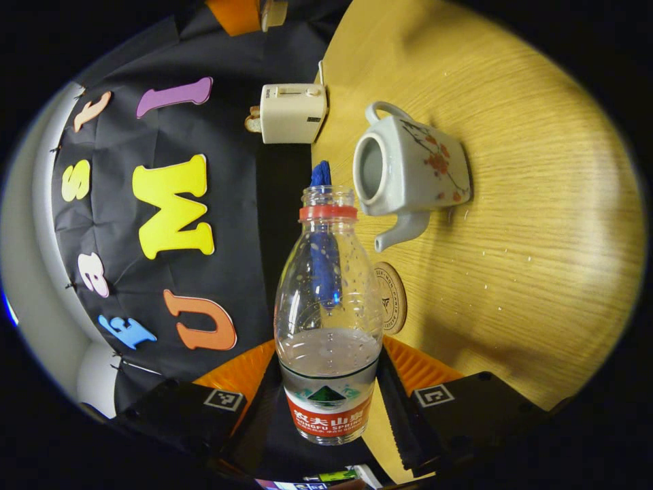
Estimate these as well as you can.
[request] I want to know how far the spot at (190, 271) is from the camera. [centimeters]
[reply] 61.1 centimetres
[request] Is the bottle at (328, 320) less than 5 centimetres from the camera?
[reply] no
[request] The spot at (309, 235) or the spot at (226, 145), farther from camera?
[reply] the spot at (226, 145)
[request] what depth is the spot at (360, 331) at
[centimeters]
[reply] 9.1 centimetres
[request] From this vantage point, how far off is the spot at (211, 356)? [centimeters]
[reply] 66.2 centimetres
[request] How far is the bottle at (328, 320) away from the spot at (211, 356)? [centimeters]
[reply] 87.3 centimetres
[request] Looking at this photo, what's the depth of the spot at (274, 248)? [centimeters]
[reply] 63.1 centimetres
